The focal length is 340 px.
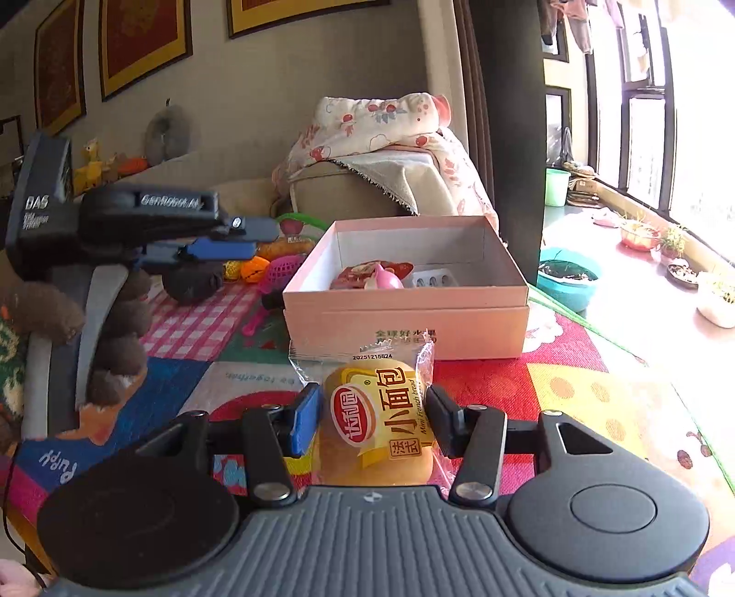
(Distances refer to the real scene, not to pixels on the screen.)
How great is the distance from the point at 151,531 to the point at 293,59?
1528 mm

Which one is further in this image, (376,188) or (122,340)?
(376,188)

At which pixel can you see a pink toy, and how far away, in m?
[386, 278], 0.354 m

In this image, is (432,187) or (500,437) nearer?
(500,437)

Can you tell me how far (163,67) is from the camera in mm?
1116

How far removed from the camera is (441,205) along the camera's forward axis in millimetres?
513

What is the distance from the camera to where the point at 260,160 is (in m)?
1.112

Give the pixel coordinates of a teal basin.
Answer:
[568,278]

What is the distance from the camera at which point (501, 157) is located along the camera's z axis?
905mm

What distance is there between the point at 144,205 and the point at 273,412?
0.437 feet

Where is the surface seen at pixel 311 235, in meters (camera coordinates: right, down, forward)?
(-0.104, -0.126, 0.567)

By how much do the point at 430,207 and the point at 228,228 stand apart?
0.364m

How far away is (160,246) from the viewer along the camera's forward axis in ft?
0.727

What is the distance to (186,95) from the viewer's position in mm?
1189

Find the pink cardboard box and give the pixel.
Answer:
(404, 317)

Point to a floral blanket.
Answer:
(381,124)

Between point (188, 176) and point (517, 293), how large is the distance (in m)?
1.374

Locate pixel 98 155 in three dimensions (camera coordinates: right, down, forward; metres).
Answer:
(-1.621, -0.915, 1.382)

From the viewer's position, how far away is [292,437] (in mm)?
90

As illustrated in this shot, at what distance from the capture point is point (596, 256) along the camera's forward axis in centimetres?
168.3

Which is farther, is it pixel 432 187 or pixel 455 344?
pixel 432 187
